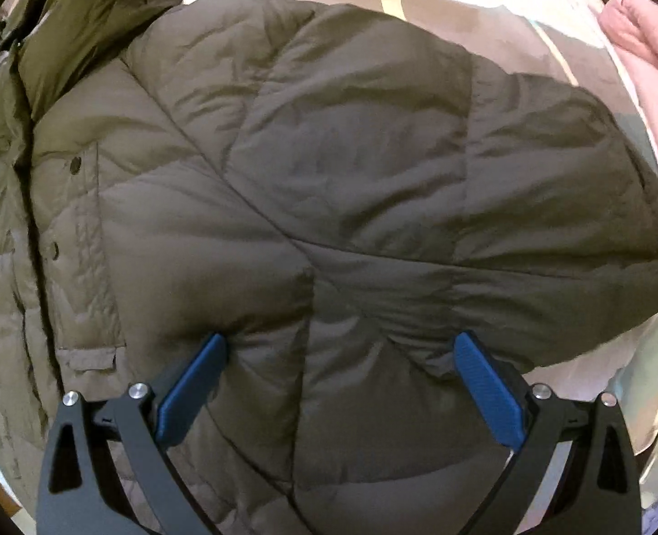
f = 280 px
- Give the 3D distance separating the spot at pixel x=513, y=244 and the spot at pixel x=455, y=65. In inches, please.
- approximately 3.9 in
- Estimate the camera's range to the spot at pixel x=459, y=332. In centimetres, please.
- approximately 10.7 cm
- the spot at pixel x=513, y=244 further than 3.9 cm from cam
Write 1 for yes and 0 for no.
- 1
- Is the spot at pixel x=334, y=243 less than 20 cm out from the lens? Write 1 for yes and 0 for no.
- 1
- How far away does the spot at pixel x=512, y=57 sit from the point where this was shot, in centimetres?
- approximately 12.8 cm
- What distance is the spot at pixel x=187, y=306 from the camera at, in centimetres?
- approximately 10.7 cm
